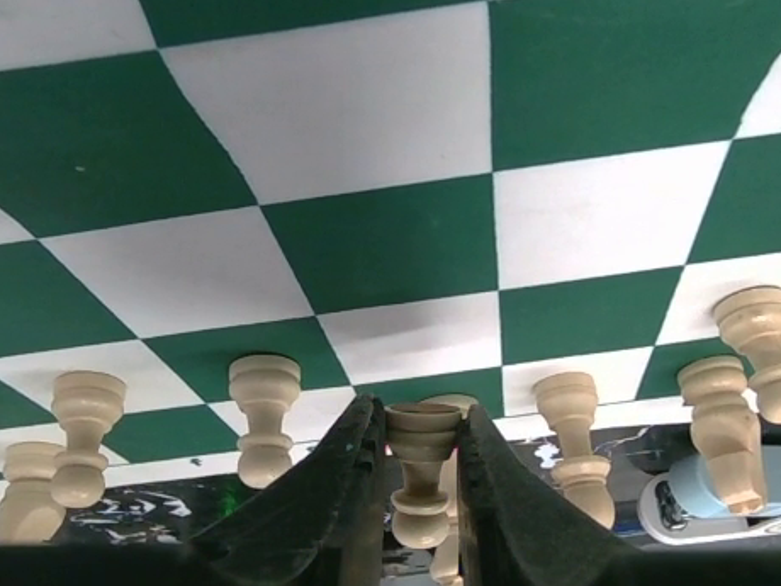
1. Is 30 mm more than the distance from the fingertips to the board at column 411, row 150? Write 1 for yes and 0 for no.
0
